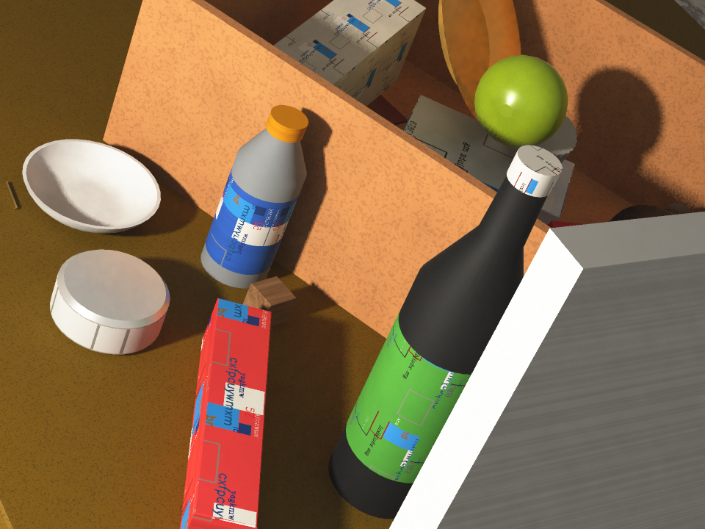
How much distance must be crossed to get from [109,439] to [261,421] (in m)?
0.107

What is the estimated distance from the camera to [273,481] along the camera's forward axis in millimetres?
1075

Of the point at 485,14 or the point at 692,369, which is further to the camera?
the point at 485,14

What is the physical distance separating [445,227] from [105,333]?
27.0 centimetres

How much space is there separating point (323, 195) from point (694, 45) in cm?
80.6

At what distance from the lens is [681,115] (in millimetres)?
1449

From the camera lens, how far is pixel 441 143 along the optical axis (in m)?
1.362

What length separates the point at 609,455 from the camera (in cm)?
60.0

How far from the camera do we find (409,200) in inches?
45.99

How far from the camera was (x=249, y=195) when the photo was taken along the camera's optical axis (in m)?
1.166

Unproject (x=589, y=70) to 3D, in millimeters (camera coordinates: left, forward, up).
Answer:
(-232, 1480, 189)

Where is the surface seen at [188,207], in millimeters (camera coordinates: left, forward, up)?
(139, 1279, 48)

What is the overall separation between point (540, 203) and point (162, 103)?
0.432 meters

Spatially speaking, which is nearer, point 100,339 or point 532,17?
point 100,339

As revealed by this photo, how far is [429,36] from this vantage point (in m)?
1.559

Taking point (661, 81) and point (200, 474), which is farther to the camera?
point (661, 81)

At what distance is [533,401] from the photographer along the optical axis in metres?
0.538
